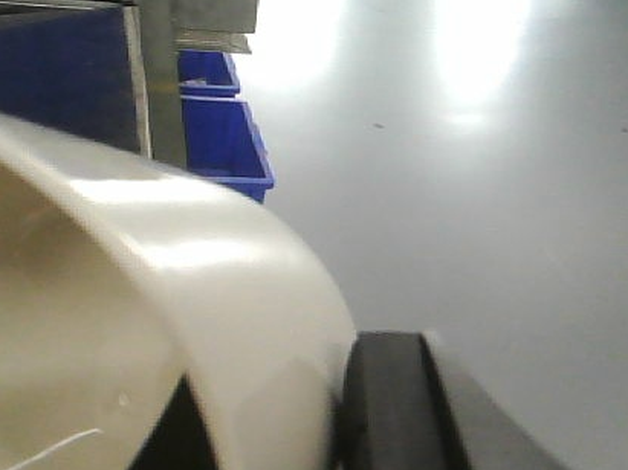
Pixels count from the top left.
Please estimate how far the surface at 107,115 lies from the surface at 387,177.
~1.28 m

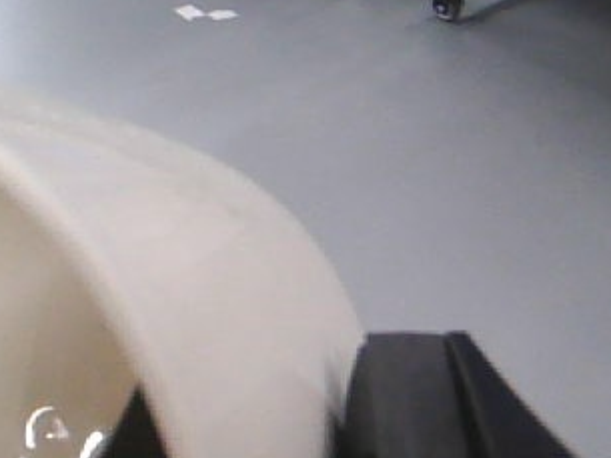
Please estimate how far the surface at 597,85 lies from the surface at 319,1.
~0.68 m

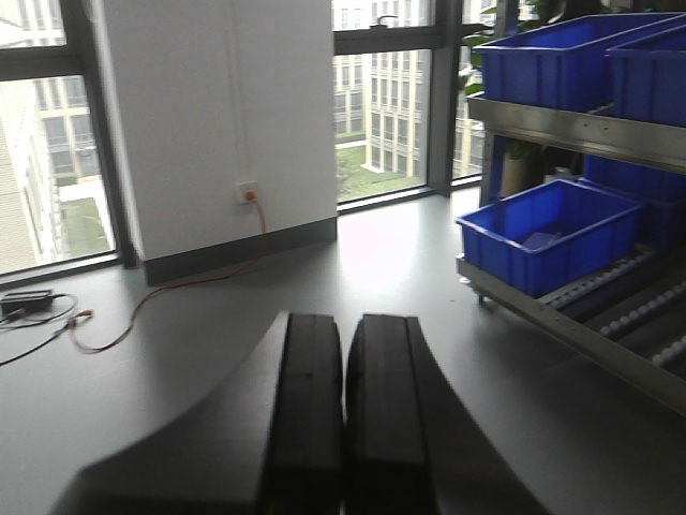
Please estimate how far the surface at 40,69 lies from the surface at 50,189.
~0.52 m

